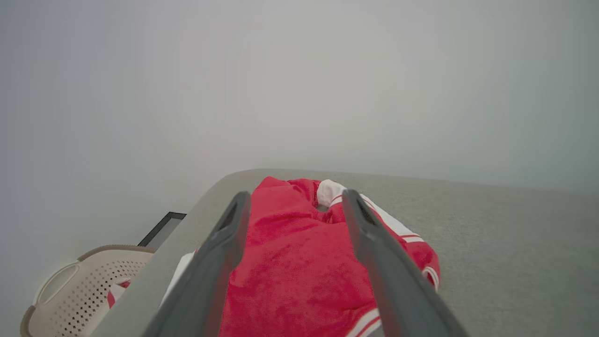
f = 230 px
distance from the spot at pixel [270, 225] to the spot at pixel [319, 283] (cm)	8.9
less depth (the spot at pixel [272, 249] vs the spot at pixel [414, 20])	spot at pixel [272, 249]
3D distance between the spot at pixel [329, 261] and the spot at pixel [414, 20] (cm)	42.3
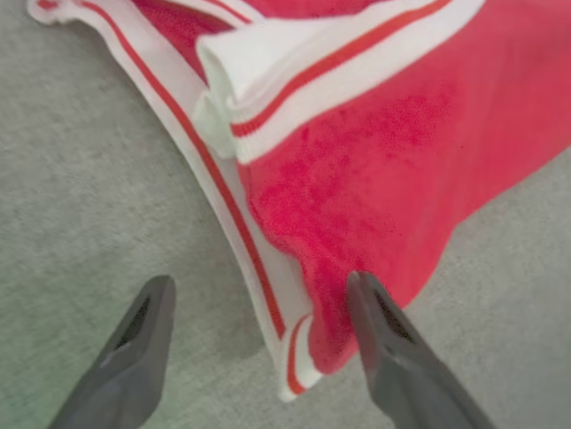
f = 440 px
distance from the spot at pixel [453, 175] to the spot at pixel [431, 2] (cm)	6.4
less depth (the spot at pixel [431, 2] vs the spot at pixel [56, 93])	spot at pixel [56, 93]
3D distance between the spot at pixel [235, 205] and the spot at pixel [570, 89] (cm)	19.5
